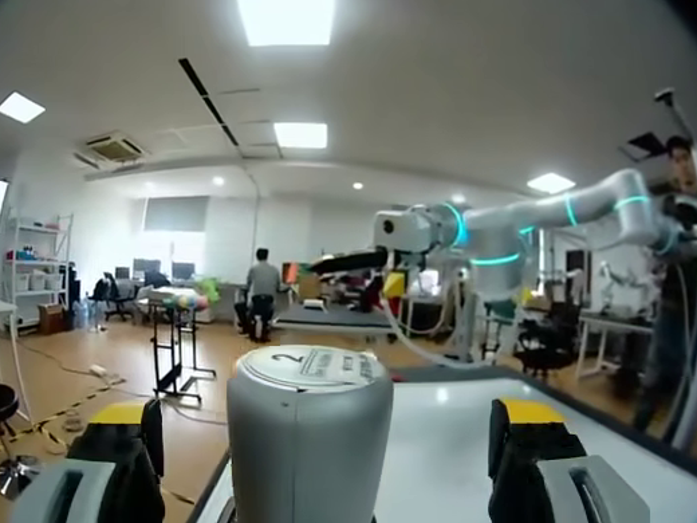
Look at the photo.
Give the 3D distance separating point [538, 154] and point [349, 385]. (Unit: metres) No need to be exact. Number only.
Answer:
3.93
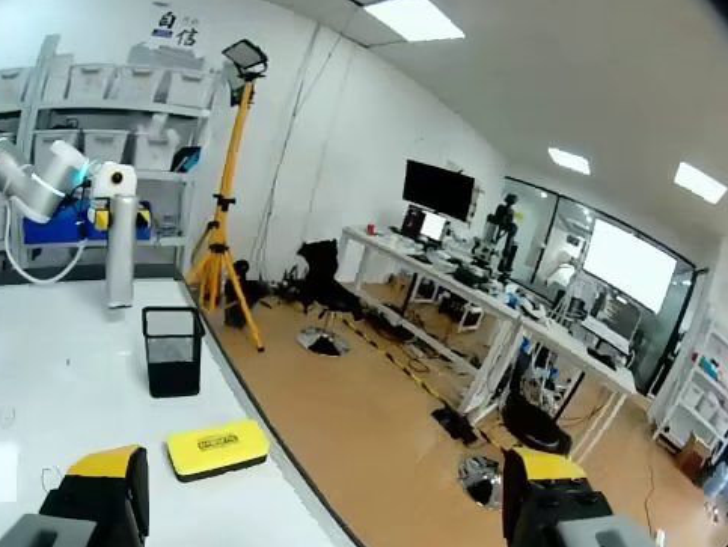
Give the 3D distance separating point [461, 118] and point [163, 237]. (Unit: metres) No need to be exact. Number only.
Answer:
4.12
